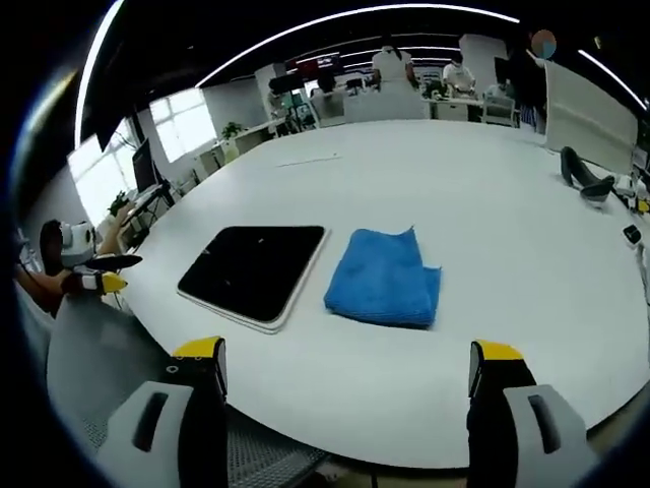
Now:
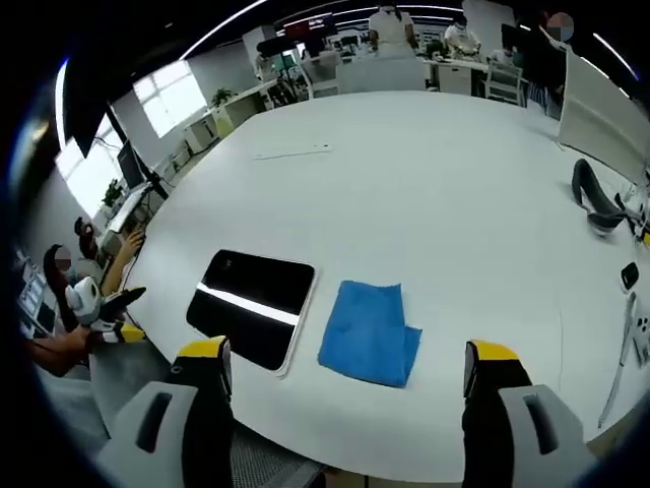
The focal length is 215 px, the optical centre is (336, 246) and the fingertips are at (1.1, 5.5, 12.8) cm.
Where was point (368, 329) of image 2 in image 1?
[383, 269]
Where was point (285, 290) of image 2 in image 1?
[292, 248]
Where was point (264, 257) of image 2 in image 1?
[272, 226]
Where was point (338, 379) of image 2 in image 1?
[348, 326]
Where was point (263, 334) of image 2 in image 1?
[261, 285]
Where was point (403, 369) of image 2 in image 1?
[429, 302]
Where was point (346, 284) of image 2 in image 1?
[359, 232]
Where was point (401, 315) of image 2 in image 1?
[418, 257]
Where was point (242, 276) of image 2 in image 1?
[247, 243]
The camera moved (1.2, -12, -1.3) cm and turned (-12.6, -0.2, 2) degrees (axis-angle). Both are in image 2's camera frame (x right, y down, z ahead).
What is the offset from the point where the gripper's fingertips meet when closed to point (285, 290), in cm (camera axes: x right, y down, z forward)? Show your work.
In image 1: (292, 248)
Lens distortion: small
Without the rotation = (292, 248) rotated by (12.6, 0.2, -2) degrees = (291, 202)
Parallax in y = 202 - 290 = -88 px
Pixels from centre = 202 - 246 = -44 px
Depth = (focal length * move down - pixels from centre * move ahead) / parallax = (215 * (-12) - (-44) * (-1.3)) / (-88) = (-2580 - 57.2) / (-88) = -2637.2 / (-88) = 30.0 cm
Right of the camera ≈ -7.3 cm
Down from the camera ≈ 6.3 cm
From the fingertips = (right, down, depth) - fingertips = (-7.3, 6.3, 30.0) - (1.1, 5.5, 12.8) = (-8.4, 0.8, 17.2) cm
Would the fingertips close on that exact spot? no
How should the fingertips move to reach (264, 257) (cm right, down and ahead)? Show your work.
In image 1: (272, 226)
Lens distortion: small
Without the rotation = (272, 226) rotated by (12.6, 0.2, -2) degrees = (268, 179)
Parallax in y = 179 - 257 = -78 px
Pixels from centre = 179 - 246 = -67 px
Depth = (focal length * move down - pixels from centre * move ahead) / parallax = (215 * (-12) - (-67) * (-1.3)) / (-78) = (-2580 - 87.1) / (-78) = -2667.1 / (-78) = 34.2 cm
Right of the camera ≈ -11.9 cm
Down from the camera ≈ 1.9 cm
From the fingertips = (right, down, depth) - fingertips = (-11.9, 1.9, 34.2) - (1.1, 5.5, 12.8) = (-13.0, -3.6, 21.4) cm
Would the fingertips close on that exact spot? no
